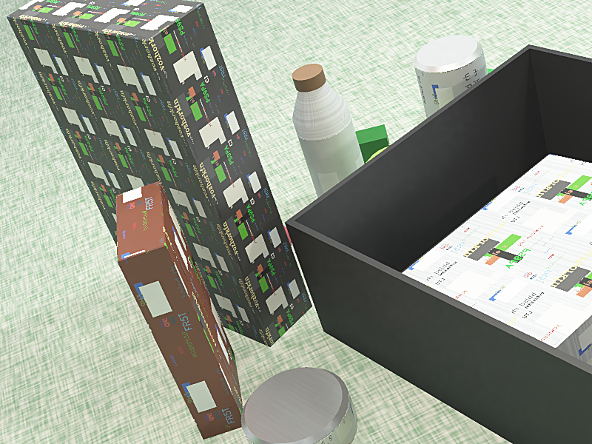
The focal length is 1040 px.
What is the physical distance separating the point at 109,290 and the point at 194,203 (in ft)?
0.81

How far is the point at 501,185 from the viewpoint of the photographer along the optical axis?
3.208 ft

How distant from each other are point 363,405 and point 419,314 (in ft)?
0.37

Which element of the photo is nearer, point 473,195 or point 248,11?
point 473,195

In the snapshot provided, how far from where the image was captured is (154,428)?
0.86m

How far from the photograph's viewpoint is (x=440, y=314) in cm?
71.4

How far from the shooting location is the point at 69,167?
127.2cm

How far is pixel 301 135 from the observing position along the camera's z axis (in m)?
0.99

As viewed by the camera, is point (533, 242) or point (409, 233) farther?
point (409, 233)

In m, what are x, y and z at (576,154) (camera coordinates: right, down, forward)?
(0.263, -0.064, 0.976)

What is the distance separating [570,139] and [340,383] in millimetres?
350

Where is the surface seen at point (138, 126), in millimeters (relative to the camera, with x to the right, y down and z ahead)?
(-124, -75, 816)

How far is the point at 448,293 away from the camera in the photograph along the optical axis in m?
0.79

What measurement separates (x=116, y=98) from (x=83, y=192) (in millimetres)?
417

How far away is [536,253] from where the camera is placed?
2.615 ft

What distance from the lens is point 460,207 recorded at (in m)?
0.95

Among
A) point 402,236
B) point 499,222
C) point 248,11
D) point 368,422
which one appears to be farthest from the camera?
point 248,11

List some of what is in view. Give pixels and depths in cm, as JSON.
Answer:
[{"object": "bottle", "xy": [324, 129], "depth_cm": 97.8}]
